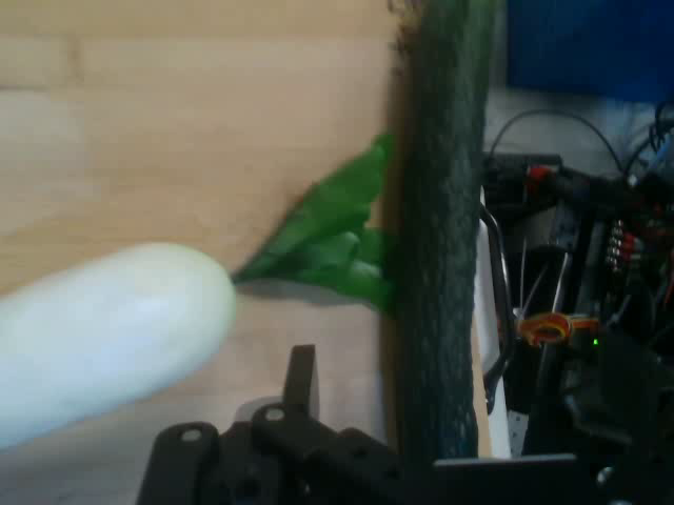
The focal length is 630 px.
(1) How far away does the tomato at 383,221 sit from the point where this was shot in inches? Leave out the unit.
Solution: no tomato in this image
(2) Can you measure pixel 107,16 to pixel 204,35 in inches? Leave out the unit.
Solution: 1.7
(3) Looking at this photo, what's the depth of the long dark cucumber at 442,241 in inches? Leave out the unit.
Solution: 10.3
